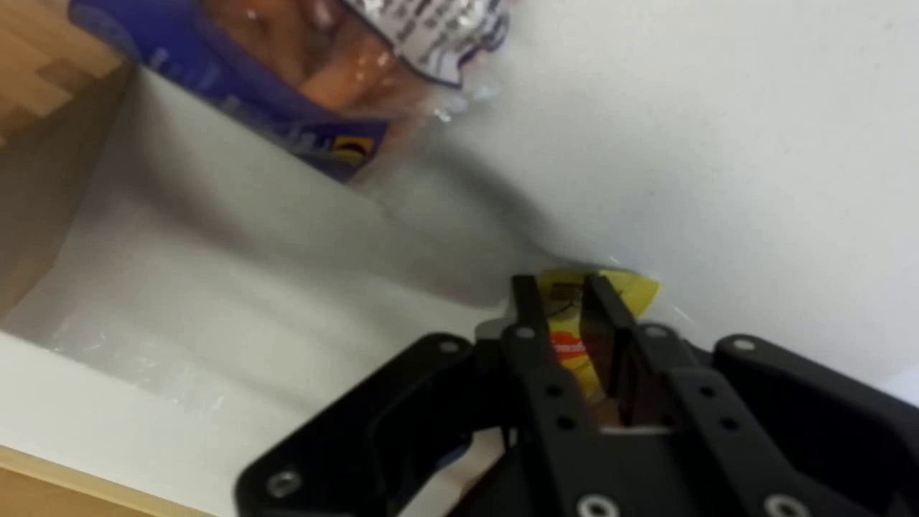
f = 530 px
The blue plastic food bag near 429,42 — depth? Approximately 0.096 meters
